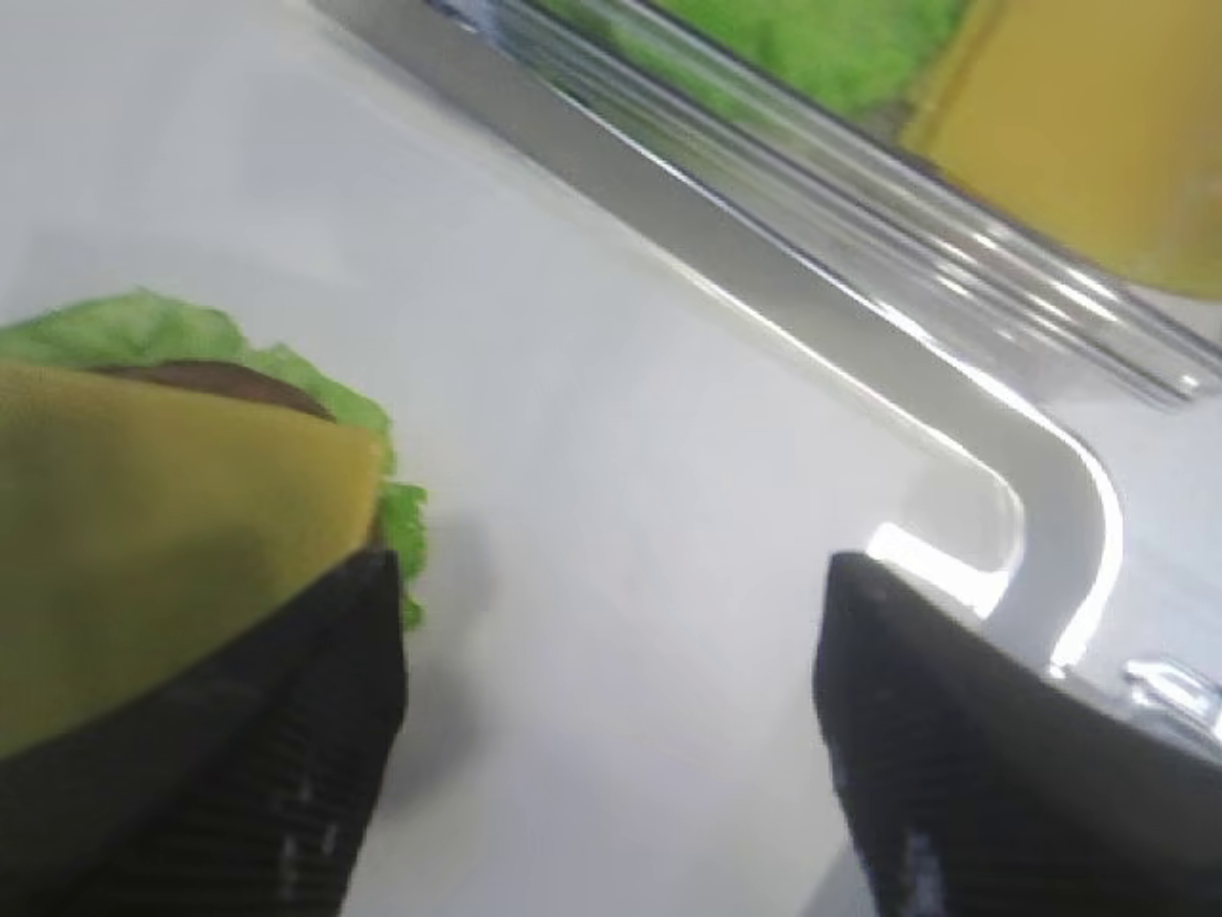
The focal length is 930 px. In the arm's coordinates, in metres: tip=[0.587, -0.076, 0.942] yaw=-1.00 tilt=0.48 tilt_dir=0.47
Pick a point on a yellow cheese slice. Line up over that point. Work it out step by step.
Yellow cheese slice: pixel (167, 514)
Going straight down, the gripper lands at: (587, 576)
Offset right in the image ≈ -0.081 m
Offset up in the image ≈ 0.014 m
Image right, in the arm's axes = (cos(yaw), sin(yaw)) = (cos(-1.00), sin(-1.00)) = (0.540, -0.841)
Image up, in the arm's axes = (-sin(yaw), cos(yaw)) = (0.841, 0.540)
Move = offset right * image right + offset up * image up = -0.081 * (0.540, -0.841) + 0.014 * (0.841, 0.540) = (-0.032, 0.076) m
Target = tip + move = (0.587, -0.076) + (-0.032, 0.076) = (0.555, 0.000) m
Length of the move = sqrt((-0.032)^2 + 0.076^2) = 0.082 m
Lined up already (within 0.02 m)? 0.082 >= 0.02, so no
